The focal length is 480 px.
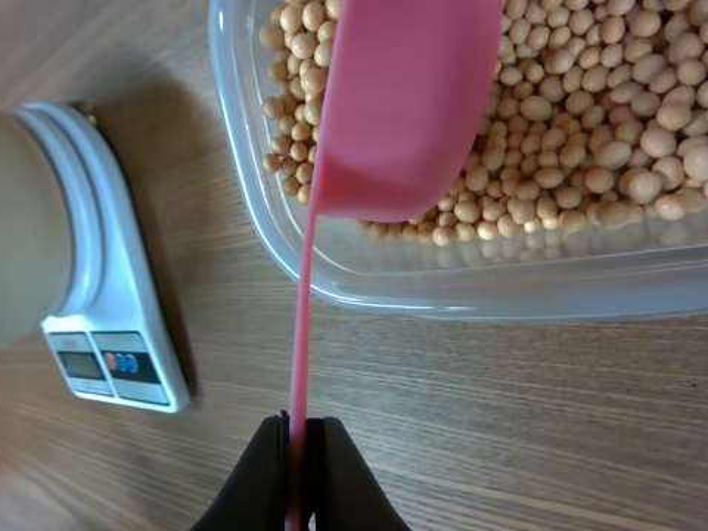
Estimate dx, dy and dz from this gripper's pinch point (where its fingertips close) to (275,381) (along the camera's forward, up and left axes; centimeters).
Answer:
(16.9, -3.0, 3.4)

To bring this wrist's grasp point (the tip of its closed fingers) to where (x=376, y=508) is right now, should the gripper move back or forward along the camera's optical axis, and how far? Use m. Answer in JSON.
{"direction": "back", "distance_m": 0.033}

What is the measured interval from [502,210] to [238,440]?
0.756 feet

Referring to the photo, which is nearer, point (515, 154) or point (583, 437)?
point (515, 154)

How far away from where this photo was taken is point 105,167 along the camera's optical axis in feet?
0.894

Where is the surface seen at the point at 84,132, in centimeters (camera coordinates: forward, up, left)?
(27.4, 8.1, 16.4)

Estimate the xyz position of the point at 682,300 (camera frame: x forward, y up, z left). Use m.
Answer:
(0.097, -0.007, -0.062)

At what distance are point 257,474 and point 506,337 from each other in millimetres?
140

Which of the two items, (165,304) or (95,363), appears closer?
(165,304)

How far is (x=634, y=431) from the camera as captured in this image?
17.3 cm

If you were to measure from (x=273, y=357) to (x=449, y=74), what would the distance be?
7.42 inches

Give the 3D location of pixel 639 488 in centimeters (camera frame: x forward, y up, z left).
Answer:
(17.7, -7.8, -9.9)

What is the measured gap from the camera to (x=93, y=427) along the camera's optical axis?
1.335 feet

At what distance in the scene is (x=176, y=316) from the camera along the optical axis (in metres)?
0.299

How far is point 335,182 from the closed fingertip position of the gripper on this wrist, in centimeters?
5.8

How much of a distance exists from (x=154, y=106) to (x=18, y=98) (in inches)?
6.75

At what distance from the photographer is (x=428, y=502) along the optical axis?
0.227 metres

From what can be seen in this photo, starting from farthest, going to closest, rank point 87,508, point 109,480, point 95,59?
point 87,508 > point 109,480 > point 95,59

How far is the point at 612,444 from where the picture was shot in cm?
17.8

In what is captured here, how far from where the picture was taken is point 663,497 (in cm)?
17.3

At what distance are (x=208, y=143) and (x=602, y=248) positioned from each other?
0.197 metres

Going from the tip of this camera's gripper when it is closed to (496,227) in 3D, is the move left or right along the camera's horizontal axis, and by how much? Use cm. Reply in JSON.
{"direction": "right", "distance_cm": 5.0}

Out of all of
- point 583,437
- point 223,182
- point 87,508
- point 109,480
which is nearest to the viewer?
point 583,437

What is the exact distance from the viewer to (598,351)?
0.173 meters

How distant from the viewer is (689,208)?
0.116 meters

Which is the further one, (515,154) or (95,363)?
(95,363)

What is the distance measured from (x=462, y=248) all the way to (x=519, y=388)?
81 mm
